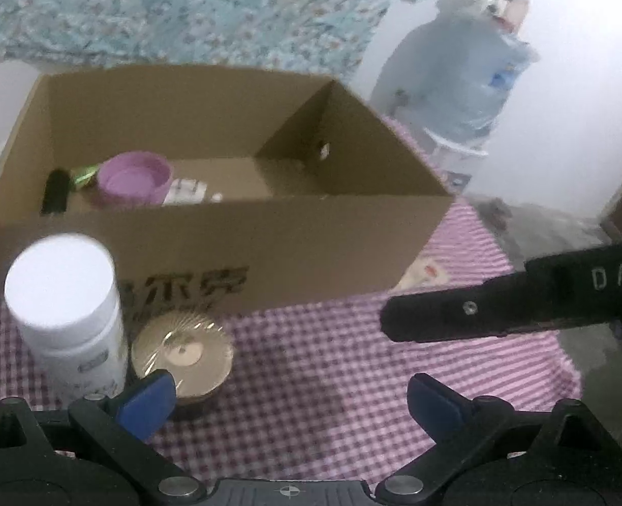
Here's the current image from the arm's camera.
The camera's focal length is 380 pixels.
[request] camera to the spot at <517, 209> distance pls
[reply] 180.0 cm
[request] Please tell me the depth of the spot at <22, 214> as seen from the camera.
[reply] 20.5 cm
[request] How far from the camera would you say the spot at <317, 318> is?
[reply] 29.9 cm
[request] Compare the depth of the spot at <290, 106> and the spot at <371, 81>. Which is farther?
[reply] the spot at <371, 81>
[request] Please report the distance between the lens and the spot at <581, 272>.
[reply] 9.4 cm
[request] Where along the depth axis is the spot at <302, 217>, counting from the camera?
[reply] 22.1 cm
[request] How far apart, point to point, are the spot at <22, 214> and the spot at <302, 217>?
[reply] 19.2 cm
